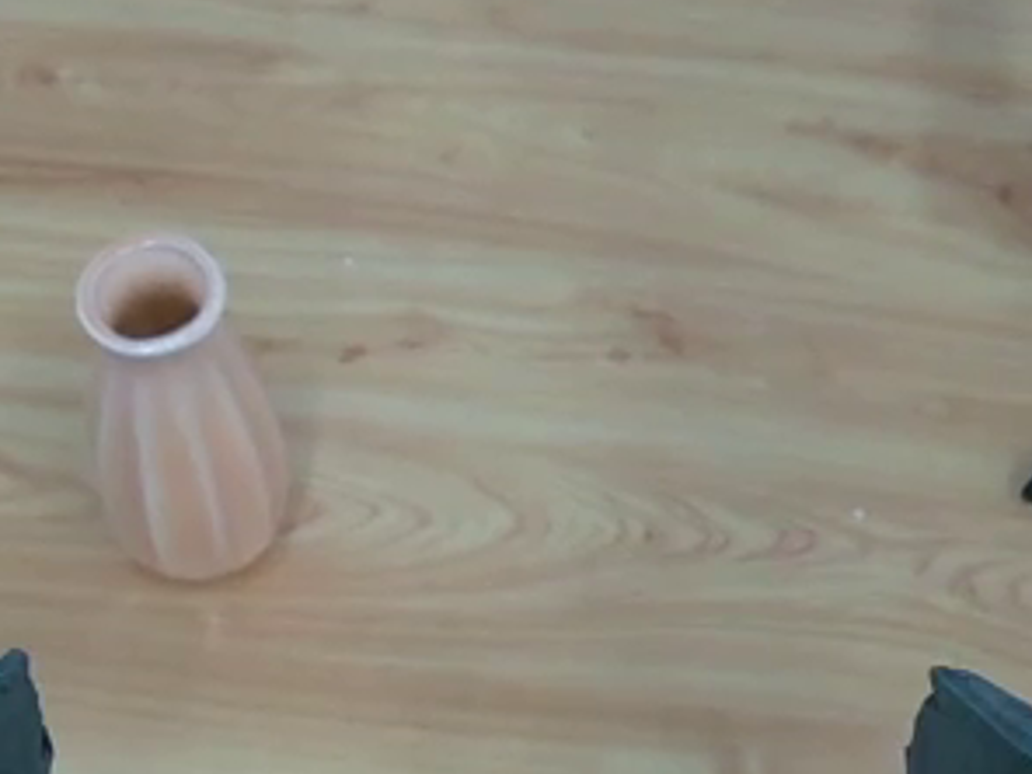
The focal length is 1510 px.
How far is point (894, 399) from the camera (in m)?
0.548
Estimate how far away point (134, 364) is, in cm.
39.9
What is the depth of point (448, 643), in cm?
49.2
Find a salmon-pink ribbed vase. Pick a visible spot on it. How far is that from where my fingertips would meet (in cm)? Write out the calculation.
Where the fingertips would meet: pixel (476, 692), depth ≈ 14.9 cm
Salmon-pink ribbed vase: pixel (183, 409), depth ≈ 41.4 cm
Forward = object depth − fingertip depth = 41.4 − 14.9 = 26.5 cm
Right of the fingertips ≈ -8.3 cm
Down from the fingertips ≈ -4.7 cm
Straight-line distance = √(forward² + right² + down²) = √(26.5² + (-8.3)² + (-4.7)²) = 28.2 cm
